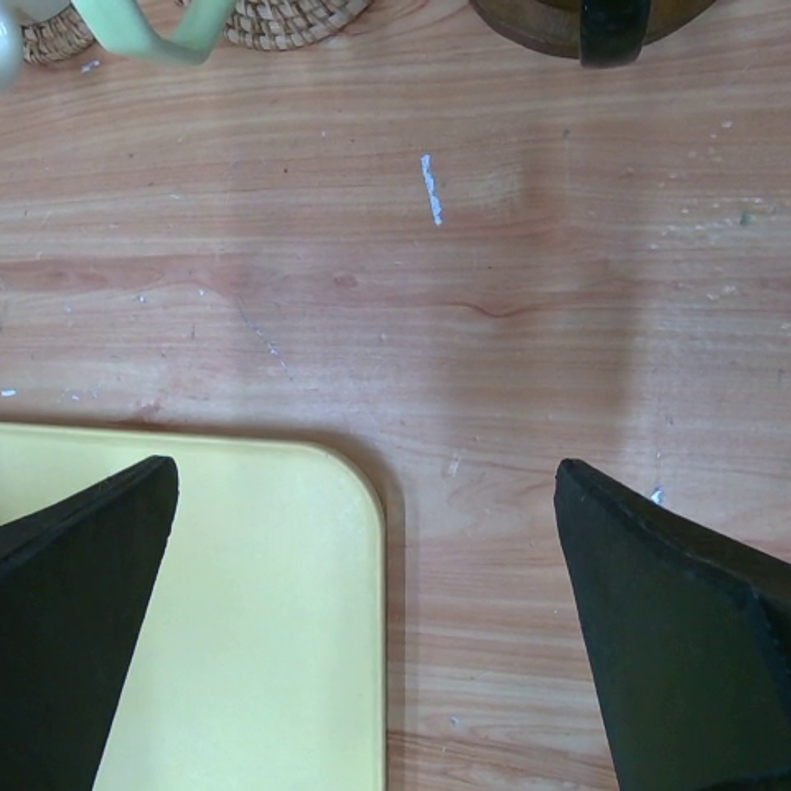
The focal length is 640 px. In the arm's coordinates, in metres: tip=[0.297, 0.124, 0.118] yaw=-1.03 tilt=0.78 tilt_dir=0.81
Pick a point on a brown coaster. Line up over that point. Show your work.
Brown coaster: pixel (63, 37)
Spot straight below the gripper: (441, 411)
Error right in the picture ≈ -0.156 m
Error up in the picture ≈ 0.150 m
Picture right, in the arm's axes = (cos(yaw), sin(yaw)) = (cos(-1.03), sin(-1.03)) = (0.515, -0.857)
Picture up, in the arm's axes = (-sin(yaw), cos(yaw)) = (0.857, 0.515)
Move = error right × picture right + error up × picture up = -0.156 × (0.515, -0.857) + 0.150 × (0.857, 0.515) = (0.048, 0.211) m
Goal = tip + move = (0.297, 0.124) + (0.048, 0.211) = (0.345, 0.335) m
Length of the move = √(0.048² + 0.211²) = 0.216 m
Lined up already (within 0.02 m)? 0.216 ≥ 0.02, so no
